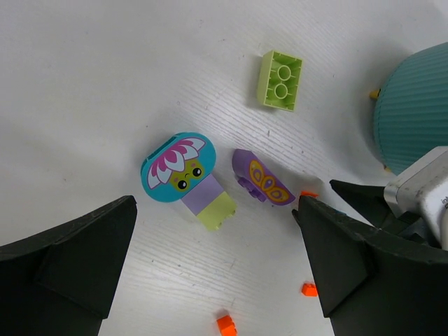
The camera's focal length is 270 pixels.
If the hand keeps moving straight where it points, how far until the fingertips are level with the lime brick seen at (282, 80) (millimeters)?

The axial distance from the jaws to the lime brick seen at (282, 80) is 133 millimeters.

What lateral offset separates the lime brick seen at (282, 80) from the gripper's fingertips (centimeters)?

Compared with the fingertips, the lime brick seen at (282, 80) sits off to the side by 5.6 centimeters right.

